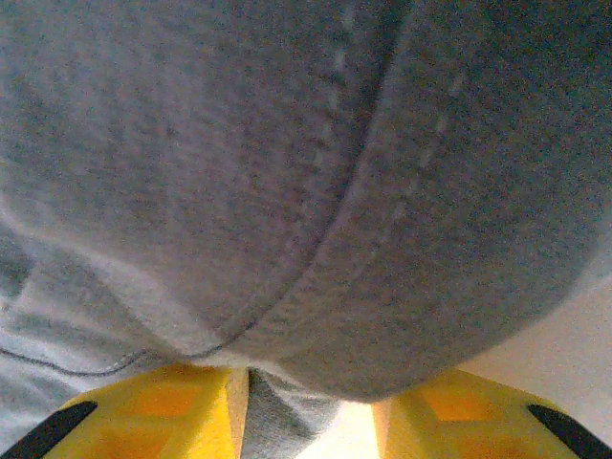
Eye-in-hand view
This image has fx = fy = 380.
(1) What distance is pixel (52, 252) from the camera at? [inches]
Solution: About 2.5 in from the camera.
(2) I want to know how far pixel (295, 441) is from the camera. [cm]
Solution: Roughly 9.9 cm from the viewpoint.
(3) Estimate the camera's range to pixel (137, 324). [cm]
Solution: Estimated at 6.8 cm.
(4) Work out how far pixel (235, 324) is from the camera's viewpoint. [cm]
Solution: Approximately 6.3 cm.
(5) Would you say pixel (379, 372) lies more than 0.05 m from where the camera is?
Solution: Yes
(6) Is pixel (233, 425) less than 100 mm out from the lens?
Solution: Yes
